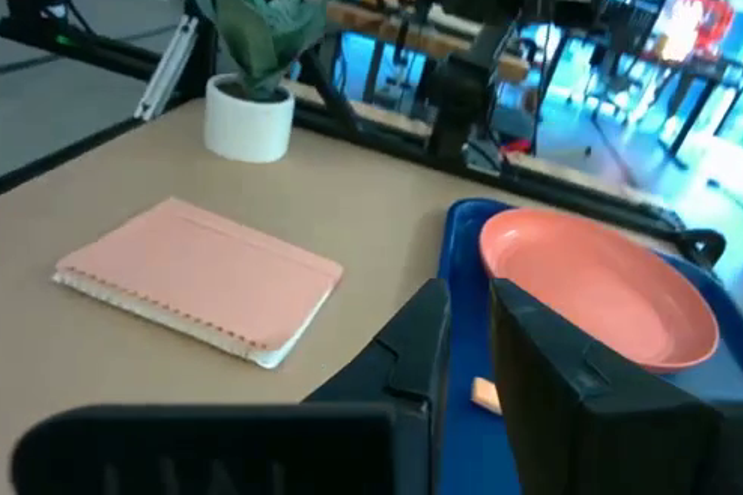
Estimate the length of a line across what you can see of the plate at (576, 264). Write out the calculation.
Real size ≈ 24.8 cm
Edge pixels: (495, 216), (713, 350)
Size in pixels = sqrt((713 - 495)^2 + (350 - 216)^2) = 256 px
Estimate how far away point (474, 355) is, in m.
0.393
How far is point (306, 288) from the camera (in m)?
0.399
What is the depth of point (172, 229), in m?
0.413
